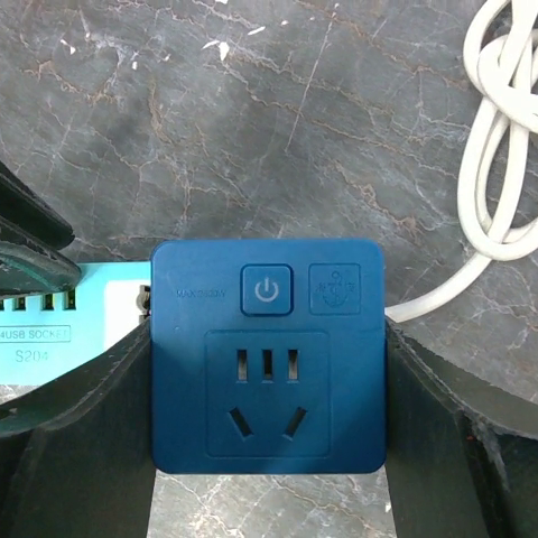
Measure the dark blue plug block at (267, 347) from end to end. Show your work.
Physical span ≈ 5.7 cm
Endpoints: (267, 240), (267, 473)
Span in pixels = 473 - 240 = 233 px
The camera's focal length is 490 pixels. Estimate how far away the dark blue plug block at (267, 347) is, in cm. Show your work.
Depth = focal length * physical span / span in pixels = 490 * 5.7 / 233 = 12.0 cm
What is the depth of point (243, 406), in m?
0.119
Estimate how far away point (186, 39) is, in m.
0.223
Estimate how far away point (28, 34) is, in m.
0.229
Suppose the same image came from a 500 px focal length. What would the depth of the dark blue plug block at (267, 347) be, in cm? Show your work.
Depth = focal length * physical span / span in pixels = 500 * 5.7 / 233 = 12.2 cm
